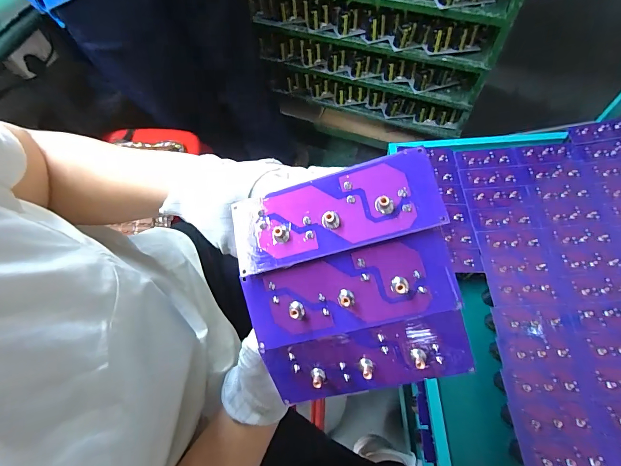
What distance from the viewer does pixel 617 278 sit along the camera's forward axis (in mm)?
672

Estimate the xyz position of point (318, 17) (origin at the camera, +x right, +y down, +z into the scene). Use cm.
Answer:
(2.2, -60.0, 95.5)

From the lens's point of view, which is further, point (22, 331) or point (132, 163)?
point (132, 163)

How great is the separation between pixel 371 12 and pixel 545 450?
102.1 cm

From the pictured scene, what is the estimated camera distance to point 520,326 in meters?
0.64

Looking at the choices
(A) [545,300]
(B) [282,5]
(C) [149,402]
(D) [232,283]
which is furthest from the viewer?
(B) [282,5]

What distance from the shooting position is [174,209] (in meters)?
0.29

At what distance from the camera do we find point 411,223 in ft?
0.69

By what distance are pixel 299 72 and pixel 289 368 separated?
108.1 centimetres

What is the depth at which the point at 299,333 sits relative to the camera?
0.762 feet

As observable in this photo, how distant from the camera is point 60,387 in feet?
0.61

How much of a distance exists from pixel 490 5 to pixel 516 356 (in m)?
0.77

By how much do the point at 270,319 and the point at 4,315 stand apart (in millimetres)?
143

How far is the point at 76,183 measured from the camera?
1.035ft

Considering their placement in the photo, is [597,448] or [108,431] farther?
[597,448]

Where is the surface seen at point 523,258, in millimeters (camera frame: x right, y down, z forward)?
(434, 52, 700)

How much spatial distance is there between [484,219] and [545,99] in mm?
1040

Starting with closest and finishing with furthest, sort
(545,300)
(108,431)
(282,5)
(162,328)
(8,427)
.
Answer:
(8,427)
(108,431)
(162,328)
(545,300)
(282,5)

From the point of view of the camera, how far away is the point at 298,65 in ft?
3.62

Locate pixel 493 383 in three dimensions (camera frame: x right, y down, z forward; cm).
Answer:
(34.6, 28.6, 64.8)

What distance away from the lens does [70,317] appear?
0.20 metres

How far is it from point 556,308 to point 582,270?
0.343ft

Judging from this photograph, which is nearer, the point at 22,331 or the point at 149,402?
the point at 22,331
